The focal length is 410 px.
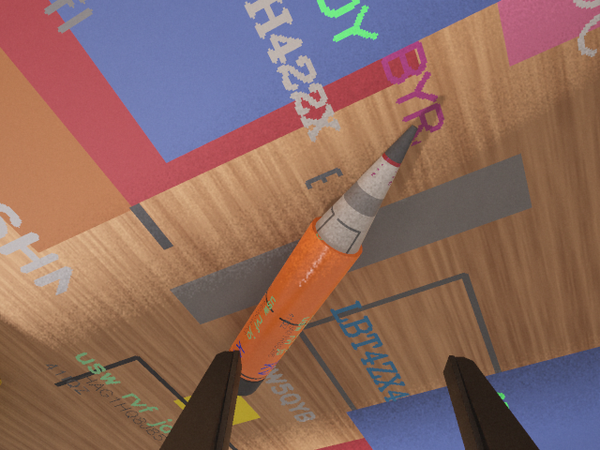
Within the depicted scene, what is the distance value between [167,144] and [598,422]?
0.645 feet

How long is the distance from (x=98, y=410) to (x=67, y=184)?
0.351 feet

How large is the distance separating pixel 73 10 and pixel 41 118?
0.03 m

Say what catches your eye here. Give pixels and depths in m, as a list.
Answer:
- marker (314, 269): 0.105 m

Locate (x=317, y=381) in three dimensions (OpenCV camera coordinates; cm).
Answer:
(0.7, 6.0, 15.5)

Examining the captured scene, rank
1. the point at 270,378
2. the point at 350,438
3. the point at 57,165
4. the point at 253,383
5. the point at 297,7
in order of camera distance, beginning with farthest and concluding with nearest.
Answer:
the point at 350,438, the point at 270,378, the point at 253,383, the point at 57,165, the point at 297,7

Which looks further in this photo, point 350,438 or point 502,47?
point 350,438

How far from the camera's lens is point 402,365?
0.489 ft

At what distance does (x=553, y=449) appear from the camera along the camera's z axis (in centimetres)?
17.9

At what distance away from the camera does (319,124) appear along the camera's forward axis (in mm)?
100

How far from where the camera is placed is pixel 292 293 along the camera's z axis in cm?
11.1

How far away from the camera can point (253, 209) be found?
0.372ft

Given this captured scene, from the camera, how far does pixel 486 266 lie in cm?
12.3

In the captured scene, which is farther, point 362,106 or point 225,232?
point 225,232

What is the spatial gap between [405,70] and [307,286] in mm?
58

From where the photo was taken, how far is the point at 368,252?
0.397ft

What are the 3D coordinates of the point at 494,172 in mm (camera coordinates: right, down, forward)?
(51, -14, 106)

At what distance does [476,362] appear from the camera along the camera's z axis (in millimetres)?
147
